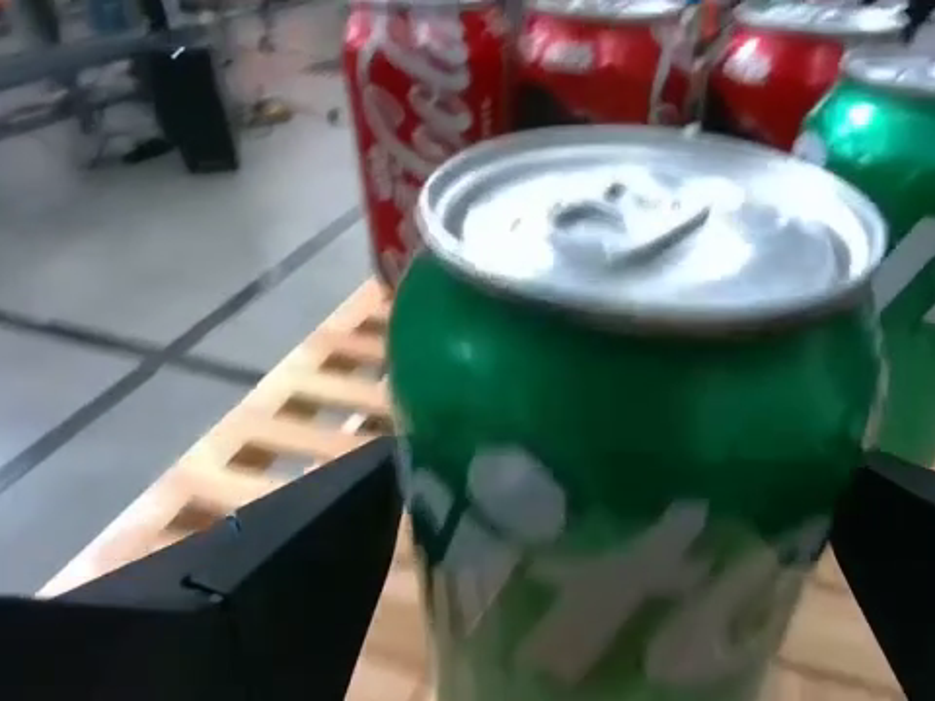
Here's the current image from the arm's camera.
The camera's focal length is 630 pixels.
- First claim: the red Coca-Cola can near (602,67) is closer to the camera than the green can near (634,328). Second claim: the green can near (634,328) is closer to the camera than the red Coca-Cola can near (602,67). Which should be rejected, the second claim or the first claim?
(A) the first claim (B) the second claim
- A
- First claim: the green can near (634,328) is nearer the camera than the red Coca-Cola can near (602,67). Second claim: the red Coca-Cola can near (602,67) is nearer the camera than the green can near (634,328). Which is false, the first claim or the second claim?
(A) the first claim (B) the second claim
- B
- Would tapping the green can near (634,328) from the left move it closer to the middle of the image?
(A) yes (B) no
- B
